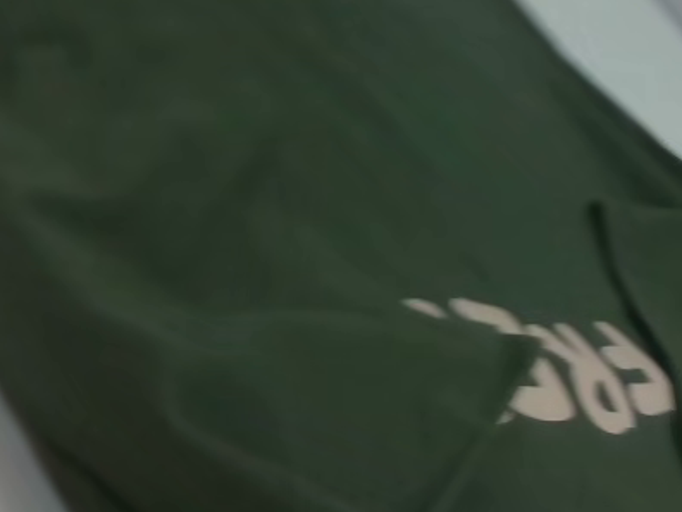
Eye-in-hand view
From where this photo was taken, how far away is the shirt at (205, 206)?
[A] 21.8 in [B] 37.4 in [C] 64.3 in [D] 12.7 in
D
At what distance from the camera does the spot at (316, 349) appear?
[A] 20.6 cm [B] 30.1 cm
B
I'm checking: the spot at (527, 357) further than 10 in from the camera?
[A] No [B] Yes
B
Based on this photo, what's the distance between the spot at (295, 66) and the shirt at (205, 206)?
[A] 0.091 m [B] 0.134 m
B
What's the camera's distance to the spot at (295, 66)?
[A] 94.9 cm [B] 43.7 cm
B
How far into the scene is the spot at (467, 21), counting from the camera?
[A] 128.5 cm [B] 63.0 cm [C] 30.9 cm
B
